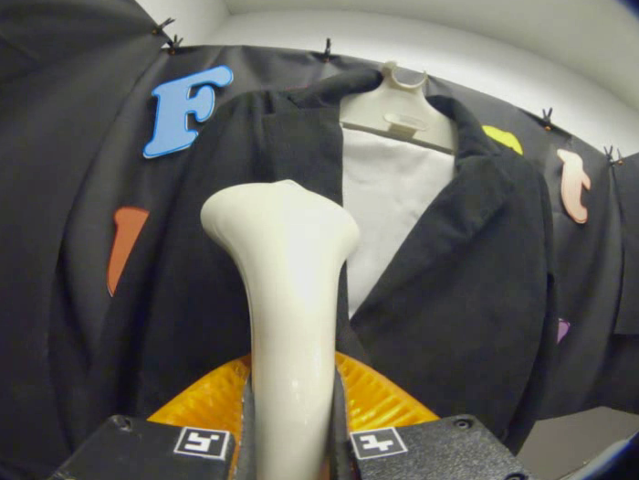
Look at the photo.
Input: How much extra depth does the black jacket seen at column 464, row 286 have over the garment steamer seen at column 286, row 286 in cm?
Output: 9.7 cm
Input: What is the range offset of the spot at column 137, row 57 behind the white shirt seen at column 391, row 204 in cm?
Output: 36.4 cm
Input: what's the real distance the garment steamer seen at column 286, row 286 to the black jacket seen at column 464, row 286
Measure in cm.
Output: 16.5 cm
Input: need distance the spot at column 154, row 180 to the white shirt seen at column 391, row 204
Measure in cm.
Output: 59.7 cm
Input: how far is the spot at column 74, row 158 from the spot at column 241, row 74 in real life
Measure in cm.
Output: 56.7 cm
